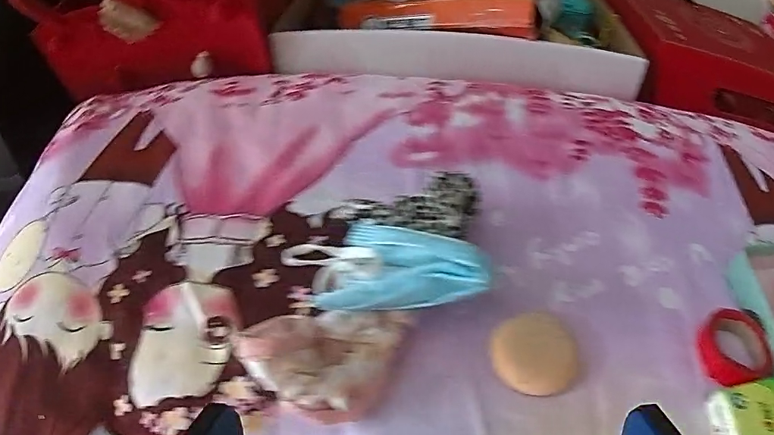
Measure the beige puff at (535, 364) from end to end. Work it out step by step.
True span ~ 4.7 cm
Edge pixels: (527, 313), (541, 395)
Span in pixels = sqrt((541 - 527)**2 + (395 - 313)**2) = 83 px
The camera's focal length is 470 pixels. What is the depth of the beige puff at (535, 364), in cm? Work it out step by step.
Depth = focal length * true span / span in pixels = 470 * 4.7 / 83 = 26.6 cm
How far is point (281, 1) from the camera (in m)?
0.446
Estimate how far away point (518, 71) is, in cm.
44.8
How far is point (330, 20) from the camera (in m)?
0.616
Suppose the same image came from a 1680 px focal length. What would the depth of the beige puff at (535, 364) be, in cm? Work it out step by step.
Depth = focal length * true span / span in pixels = 1680 * 4.7 / 83 = 95.1 cm
